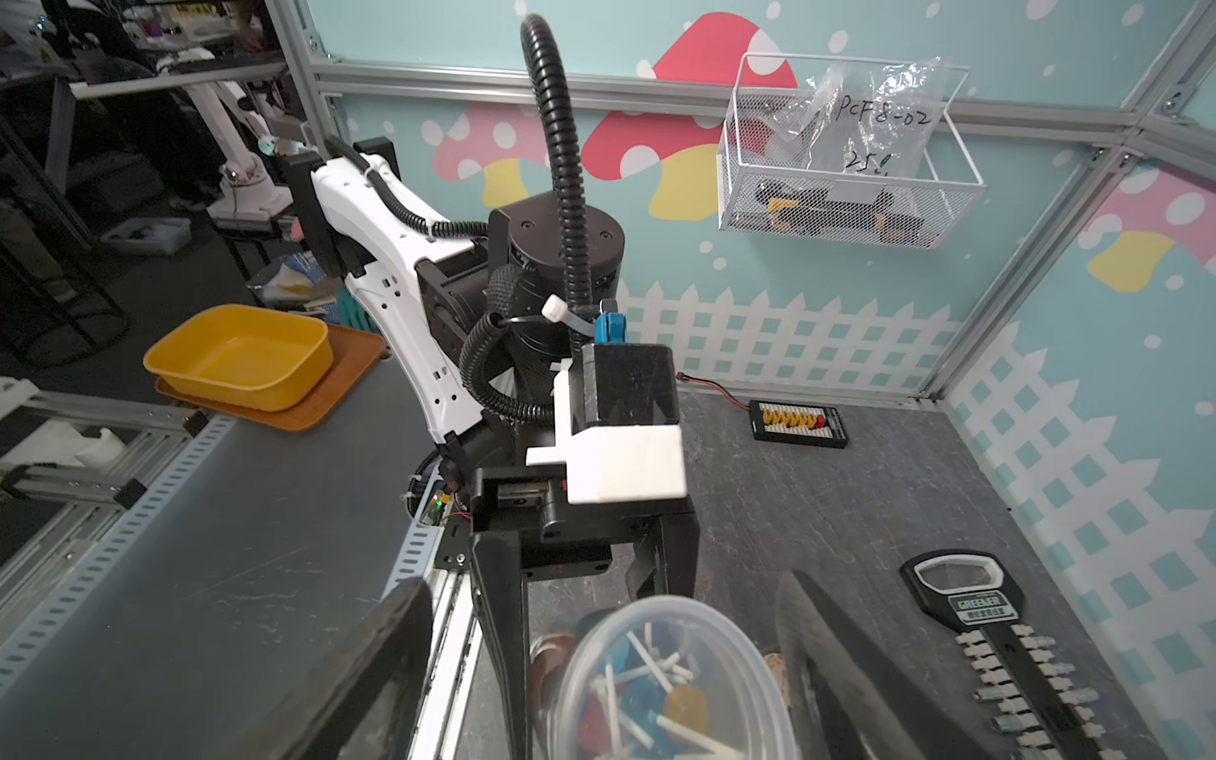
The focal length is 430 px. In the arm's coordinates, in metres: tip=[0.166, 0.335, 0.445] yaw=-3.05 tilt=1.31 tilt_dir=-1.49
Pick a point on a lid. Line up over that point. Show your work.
Lid: at (672, 678)
Going straight down, the gripper lands at: (596, 642)
Offset right in the picture ≈ 0.021 m
Offset up in the picture ≈ -0.004 m
Picture right, in the arm's axes = (cos(yaw), sin(yaw)) = (cos(-3.05), sin(-3.05)) = (-0.996, -0.091)
Picture up, in the arm's axes = (-sin(yaw), cos(yaw)) = (0.091, -0.996)
Move = offset right * picture right + offset up * picture up = 0.021 * (-0.996, -0.091) + (-0.004) * (0.091, -0.996) = (-0.021, 0.002) m
Target = tip + move = (0.166, 0.335) + (-0.021, 0.002) = (0.145, 0.337) m
Length of the move = sqrt((-0.021)^2 + 0.002^2) = 0.021 m
Lined up before moving (within 0.02 m)? 0.021 >= 0.02, so no
